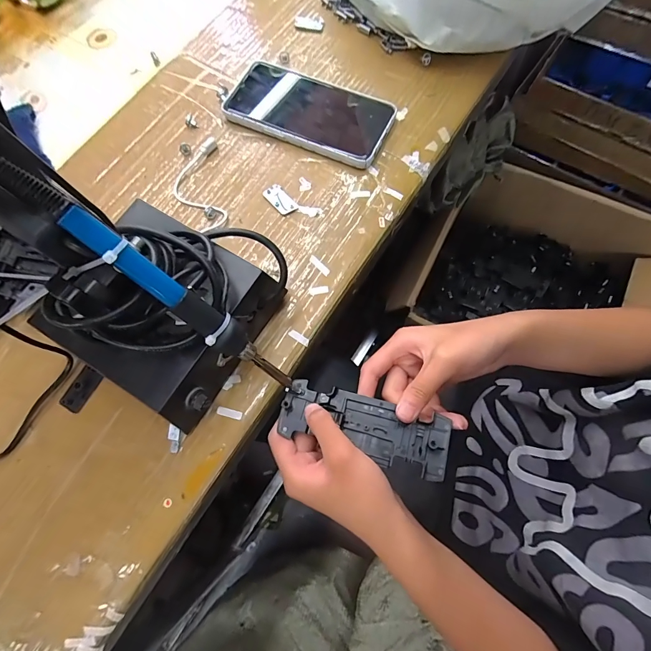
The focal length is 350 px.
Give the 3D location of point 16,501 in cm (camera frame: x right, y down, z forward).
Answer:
(-23.2, 13.2, 26.5)

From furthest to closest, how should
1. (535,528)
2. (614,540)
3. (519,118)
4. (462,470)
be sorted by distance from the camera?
(519,118), (462,470), (535,528), (614,540)

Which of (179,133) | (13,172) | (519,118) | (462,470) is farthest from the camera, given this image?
(519,118)

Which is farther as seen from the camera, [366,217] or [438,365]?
[366,217]

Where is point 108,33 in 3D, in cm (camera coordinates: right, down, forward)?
(-25.6, -34.4, 41.5)

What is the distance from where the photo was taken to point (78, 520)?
260 millimetres

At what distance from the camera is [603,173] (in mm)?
774

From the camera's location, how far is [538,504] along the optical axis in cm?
33.8

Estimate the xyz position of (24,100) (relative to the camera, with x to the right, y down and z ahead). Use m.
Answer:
(-0.332, -0.248, 0.388)

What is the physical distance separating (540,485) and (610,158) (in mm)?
751

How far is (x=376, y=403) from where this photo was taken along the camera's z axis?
27.6 centimetres

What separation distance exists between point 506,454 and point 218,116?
1.567ft

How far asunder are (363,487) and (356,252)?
0.631 feet

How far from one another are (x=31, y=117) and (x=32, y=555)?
41.2cm

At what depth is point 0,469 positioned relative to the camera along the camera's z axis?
270 mm

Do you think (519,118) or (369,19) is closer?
(369,19)

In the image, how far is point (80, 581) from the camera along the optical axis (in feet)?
0.811

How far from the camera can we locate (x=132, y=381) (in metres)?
0.238

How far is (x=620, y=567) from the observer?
9.52 inches

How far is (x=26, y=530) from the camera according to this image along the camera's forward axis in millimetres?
261

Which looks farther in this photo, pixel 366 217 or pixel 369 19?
pixel 369 19

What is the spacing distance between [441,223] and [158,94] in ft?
1.981

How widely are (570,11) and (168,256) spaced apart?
42.7cm
